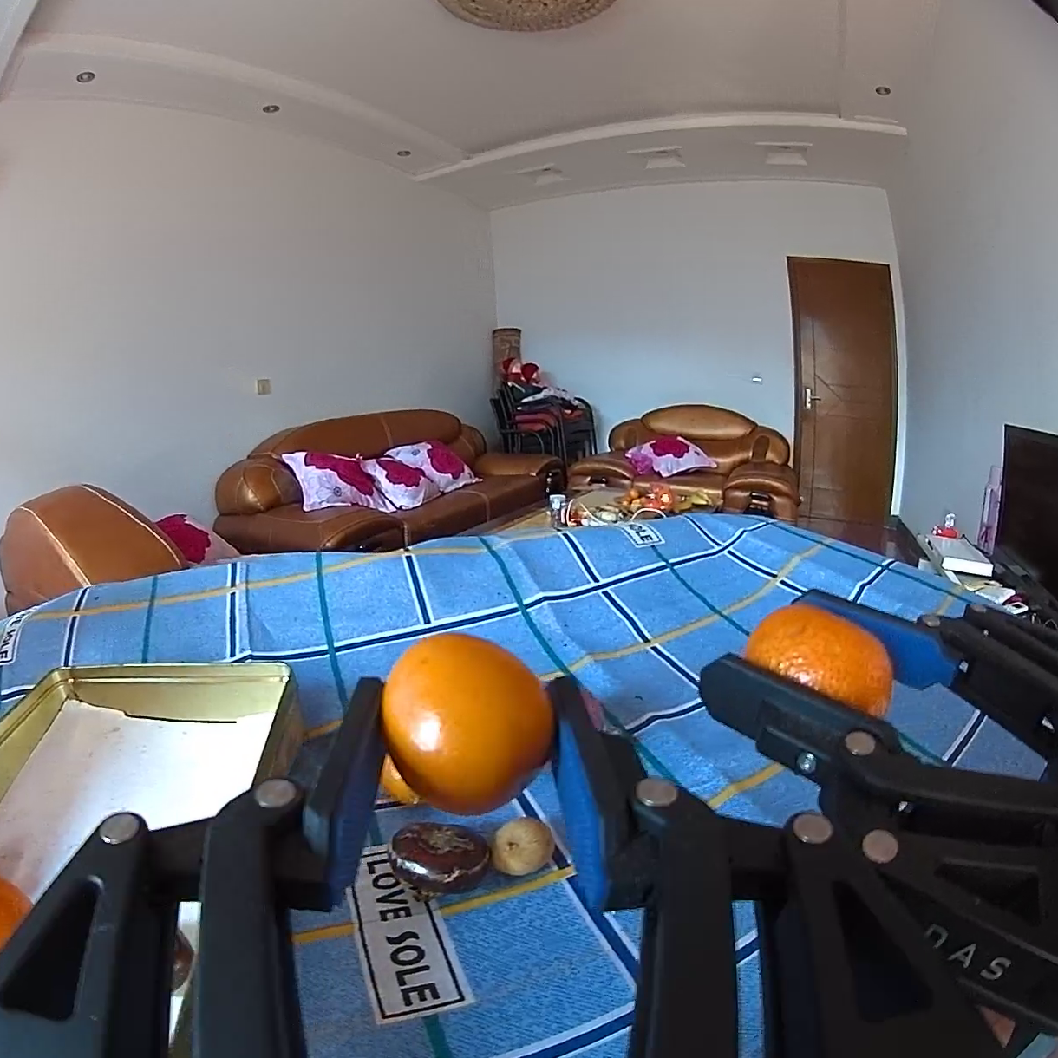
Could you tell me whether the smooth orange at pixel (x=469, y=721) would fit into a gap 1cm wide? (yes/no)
no
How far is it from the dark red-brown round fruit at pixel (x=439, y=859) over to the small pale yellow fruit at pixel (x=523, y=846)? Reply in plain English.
Best guess: 4cm.
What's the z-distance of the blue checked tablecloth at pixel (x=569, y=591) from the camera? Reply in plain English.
Approximately 44cm.
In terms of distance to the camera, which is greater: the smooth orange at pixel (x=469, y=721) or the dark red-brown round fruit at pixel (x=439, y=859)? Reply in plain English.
The dark red-brown round fruit lies farther out.
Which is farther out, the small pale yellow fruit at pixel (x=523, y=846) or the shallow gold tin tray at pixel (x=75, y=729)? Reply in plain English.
The farther one is the shallow gold tin tray.
